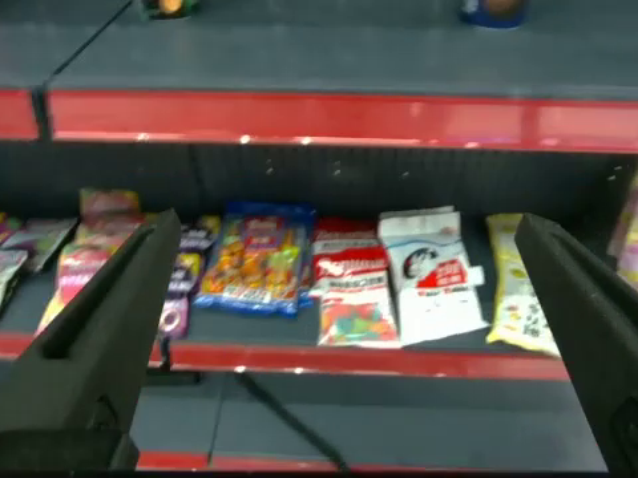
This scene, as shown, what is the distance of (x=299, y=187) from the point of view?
80.4 centimetres

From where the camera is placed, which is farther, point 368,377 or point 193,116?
point 368,377

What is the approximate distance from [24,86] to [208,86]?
0.517 ft

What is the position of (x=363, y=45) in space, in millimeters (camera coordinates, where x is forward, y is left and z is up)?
(422, -43, 186)

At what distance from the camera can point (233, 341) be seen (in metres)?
0.66

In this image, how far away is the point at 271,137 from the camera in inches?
14.42

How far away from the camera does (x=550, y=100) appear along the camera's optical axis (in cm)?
34.9

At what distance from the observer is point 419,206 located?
2.712 ft

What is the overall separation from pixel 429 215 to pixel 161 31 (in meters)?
0.50

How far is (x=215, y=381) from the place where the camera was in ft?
3.34

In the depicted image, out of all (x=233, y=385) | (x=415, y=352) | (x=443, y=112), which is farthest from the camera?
(x=233, y=385)

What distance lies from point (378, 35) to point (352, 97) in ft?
0.42

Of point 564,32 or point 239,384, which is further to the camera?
point 239,384

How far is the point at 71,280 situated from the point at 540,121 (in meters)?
0.70

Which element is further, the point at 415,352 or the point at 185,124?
the point at 415,352

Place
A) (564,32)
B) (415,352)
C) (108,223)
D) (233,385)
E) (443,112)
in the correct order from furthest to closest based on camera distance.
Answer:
(233,385) > (108,223) > (415,352) > (564,32) > (443,112)

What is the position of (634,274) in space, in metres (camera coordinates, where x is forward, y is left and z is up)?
(0.644, -0.469, -0.053)

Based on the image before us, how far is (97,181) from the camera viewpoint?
818mm

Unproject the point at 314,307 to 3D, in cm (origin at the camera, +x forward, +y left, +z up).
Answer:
(69.4, 0.8, -11.1)

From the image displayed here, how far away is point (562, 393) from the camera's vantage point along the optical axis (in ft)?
3.29

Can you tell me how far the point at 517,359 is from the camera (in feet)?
2.12

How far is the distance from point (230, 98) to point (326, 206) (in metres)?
0.48

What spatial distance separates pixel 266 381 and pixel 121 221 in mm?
490
